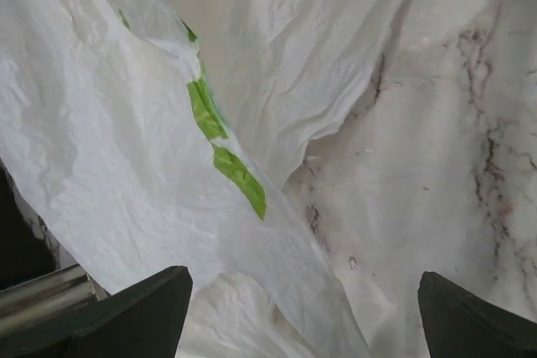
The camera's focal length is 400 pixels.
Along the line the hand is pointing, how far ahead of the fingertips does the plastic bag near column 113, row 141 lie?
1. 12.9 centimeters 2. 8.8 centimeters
2.
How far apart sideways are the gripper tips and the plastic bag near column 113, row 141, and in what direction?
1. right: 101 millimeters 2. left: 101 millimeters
2.
